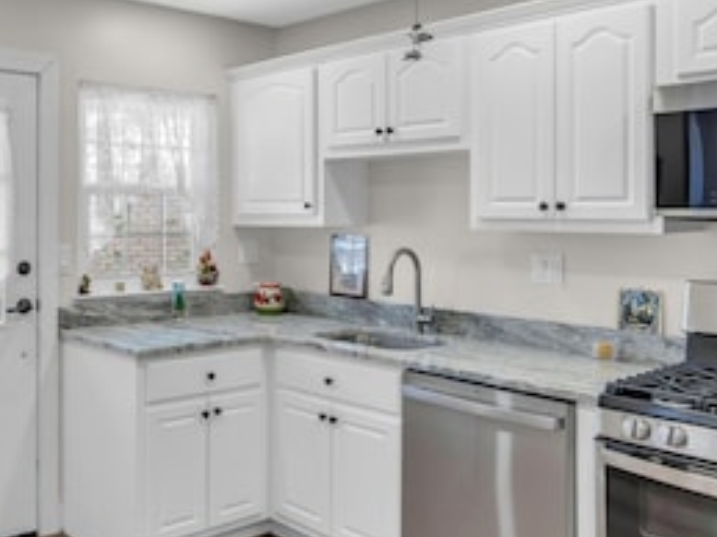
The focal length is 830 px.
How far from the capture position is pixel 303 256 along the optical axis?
4478mm

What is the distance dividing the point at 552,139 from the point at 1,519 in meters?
2.73

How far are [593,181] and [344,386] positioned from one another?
1201 millimetres

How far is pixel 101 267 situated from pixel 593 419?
2.26 meters

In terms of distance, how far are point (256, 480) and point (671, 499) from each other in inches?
68.6

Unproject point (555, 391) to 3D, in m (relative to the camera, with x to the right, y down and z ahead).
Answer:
(0.58, 0.37, 2.79)

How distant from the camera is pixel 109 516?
3.40 meters

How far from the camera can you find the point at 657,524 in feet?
8.42

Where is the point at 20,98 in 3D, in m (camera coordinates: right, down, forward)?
(-1.50, -0.75, 3.45)

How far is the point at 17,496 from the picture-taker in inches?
139

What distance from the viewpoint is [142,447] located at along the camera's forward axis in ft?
10.7

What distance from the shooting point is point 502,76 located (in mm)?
3245

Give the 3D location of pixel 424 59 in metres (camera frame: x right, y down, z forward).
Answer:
(0.25, -0.87, 3.51)

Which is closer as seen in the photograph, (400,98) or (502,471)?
(502,471)

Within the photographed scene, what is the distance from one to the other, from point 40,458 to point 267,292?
1.42 meters

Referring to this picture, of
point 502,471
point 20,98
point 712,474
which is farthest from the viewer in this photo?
point 20,98

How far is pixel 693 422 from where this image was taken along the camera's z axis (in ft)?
8.17

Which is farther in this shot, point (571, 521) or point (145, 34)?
point (145, 34)

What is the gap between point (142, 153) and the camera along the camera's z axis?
3.99 metres

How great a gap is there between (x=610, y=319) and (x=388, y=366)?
0.84 m

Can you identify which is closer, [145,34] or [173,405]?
[173,405]

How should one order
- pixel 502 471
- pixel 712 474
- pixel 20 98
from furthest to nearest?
1. pixel 20 98
2. pixel 502 471
3. pixel 712 474

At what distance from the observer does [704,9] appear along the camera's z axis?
2763mm
